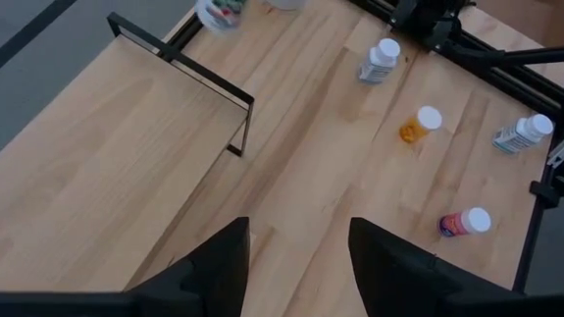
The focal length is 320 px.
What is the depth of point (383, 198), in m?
0.560
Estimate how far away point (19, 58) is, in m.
1.402
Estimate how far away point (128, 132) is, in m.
0.368
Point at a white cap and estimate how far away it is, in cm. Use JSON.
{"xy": [428, 116], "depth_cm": 54.6}
